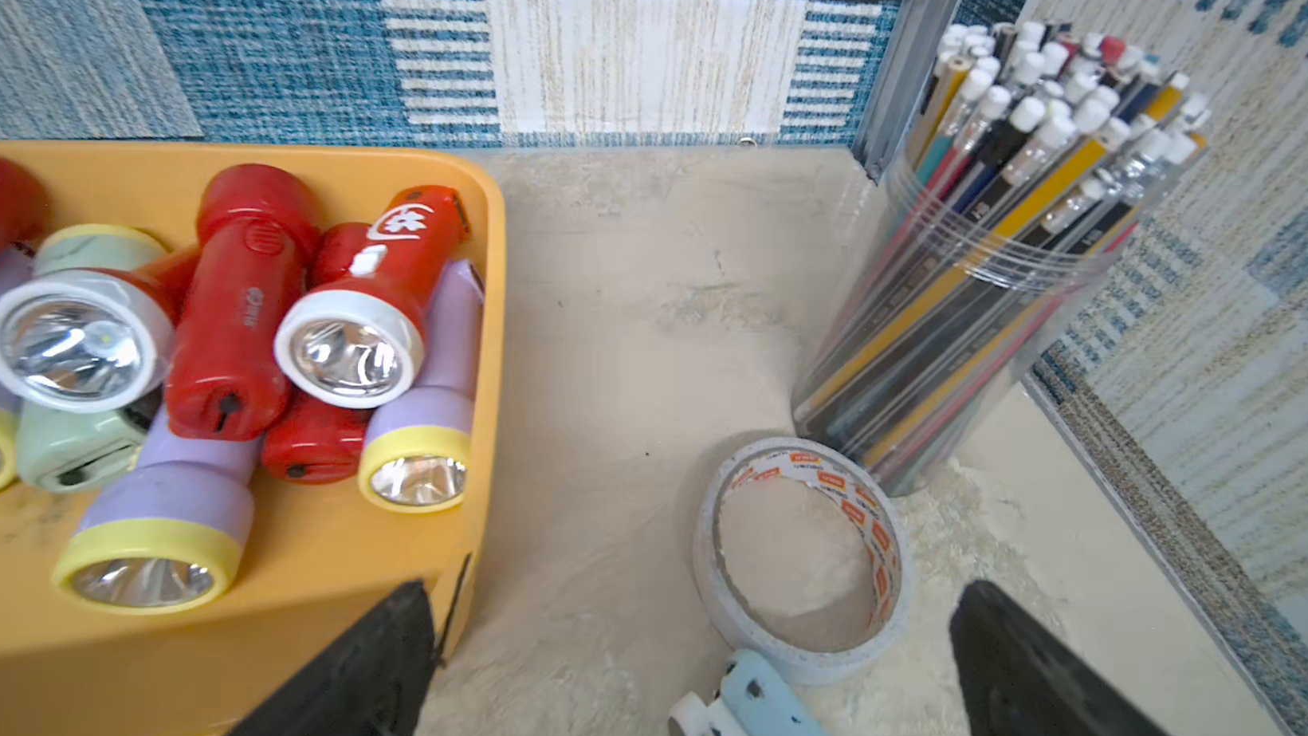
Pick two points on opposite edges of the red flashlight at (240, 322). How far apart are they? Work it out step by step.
Physical size ≈ 12.2 cm
Edge pixels: (219, 439), (270, 166)
Size in pixels = √((270 - 219)² + (439 - 166)²) = 278 px
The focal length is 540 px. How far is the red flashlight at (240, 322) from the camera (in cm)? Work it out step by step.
Depth = focal length · physical size / size in pixels = 540 · 12.2 / 278 = 23.7 cm
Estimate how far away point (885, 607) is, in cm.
22.2
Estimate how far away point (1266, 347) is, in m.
0.27
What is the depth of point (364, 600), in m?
0.21
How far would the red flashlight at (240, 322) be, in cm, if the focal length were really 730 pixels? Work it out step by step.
Depth = focal length · physical size / size in pixels = 730 · 12.2 / 278 = 32.0 cm
